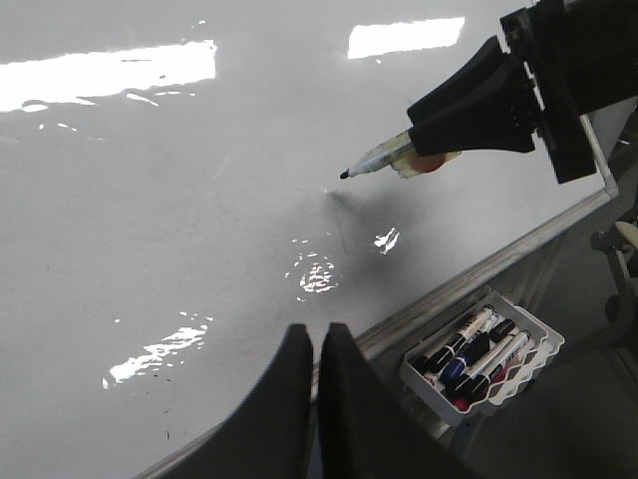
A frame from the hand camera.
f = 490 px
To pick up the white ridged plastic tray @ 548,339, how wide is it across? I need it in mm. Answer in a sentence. I'd say 115mm.
